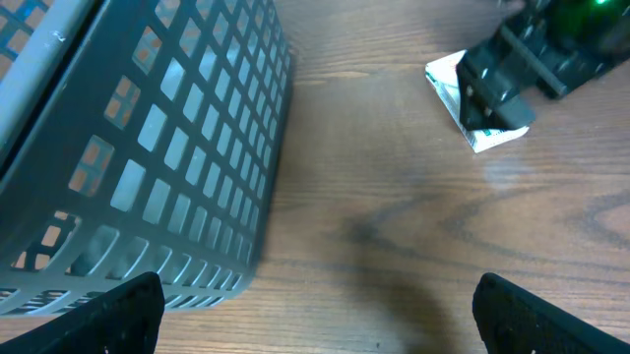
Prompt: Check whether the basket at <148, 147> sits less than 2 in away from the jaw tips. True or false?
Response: false

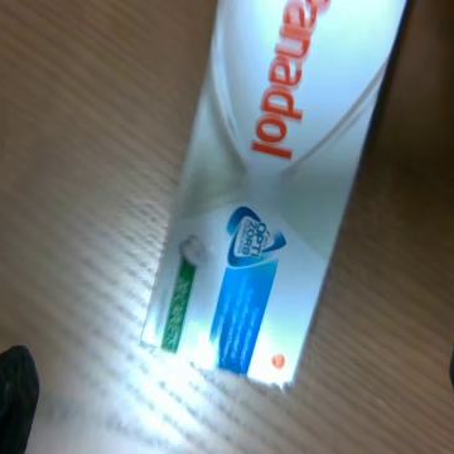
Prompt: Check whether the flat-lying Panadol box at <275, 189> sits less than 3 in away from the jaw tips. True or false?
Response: true

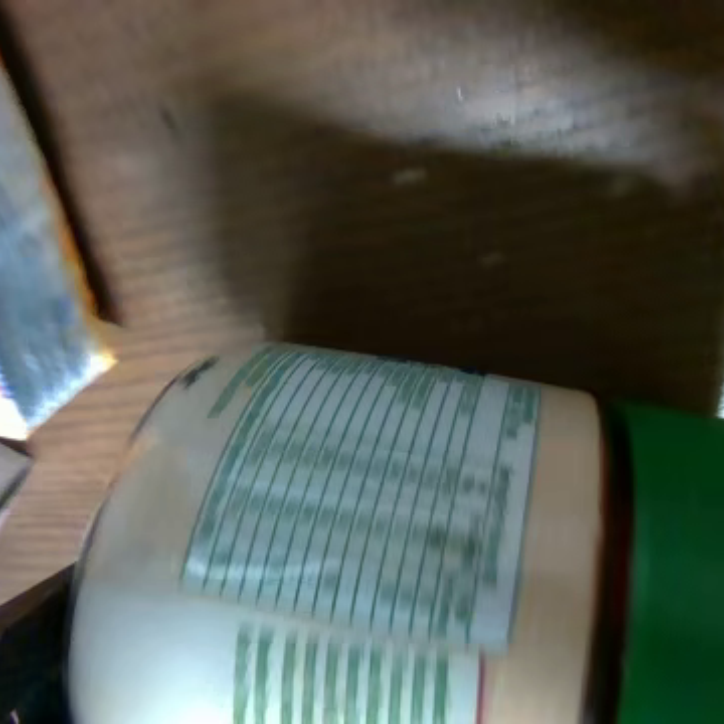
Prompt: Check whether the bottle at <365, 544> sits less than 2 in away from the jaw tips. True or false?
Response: true

